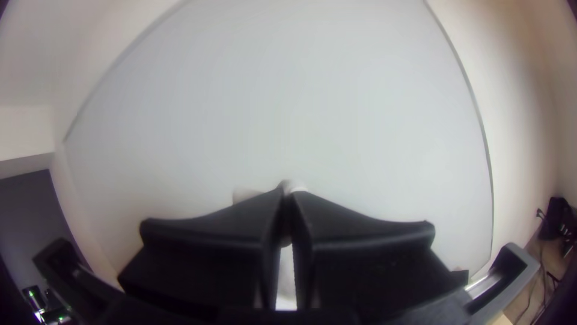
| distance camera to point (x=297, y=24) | 0.505 m |
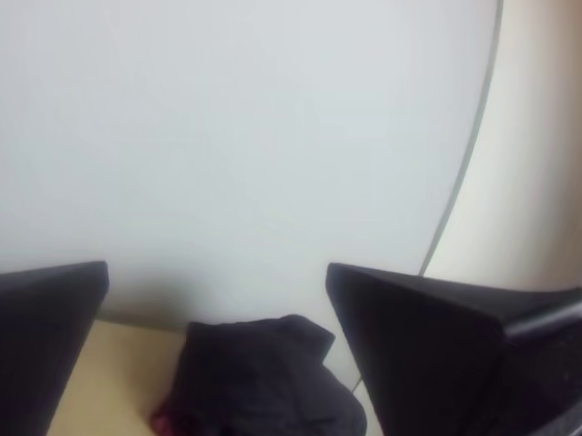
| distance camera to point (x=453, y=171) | 0.711 m |
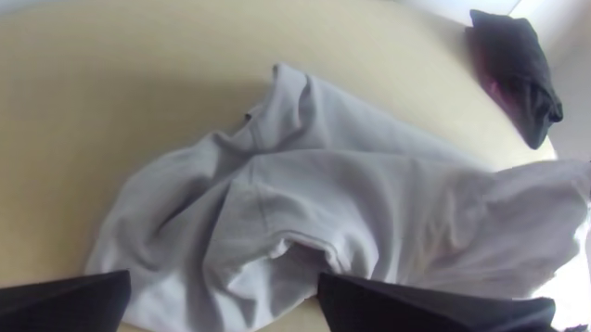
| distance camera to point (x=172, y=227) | 0.197 m |
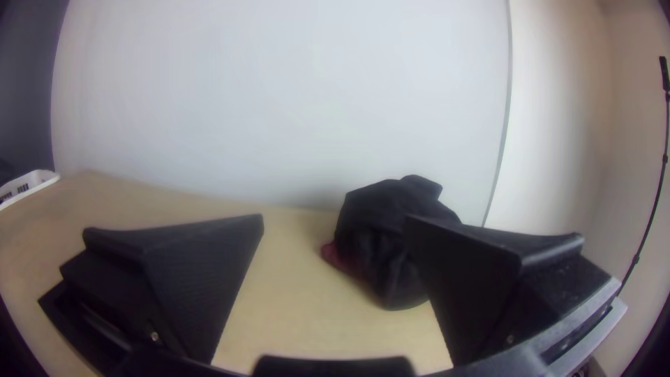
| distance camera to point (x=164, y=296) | 0.042 m |
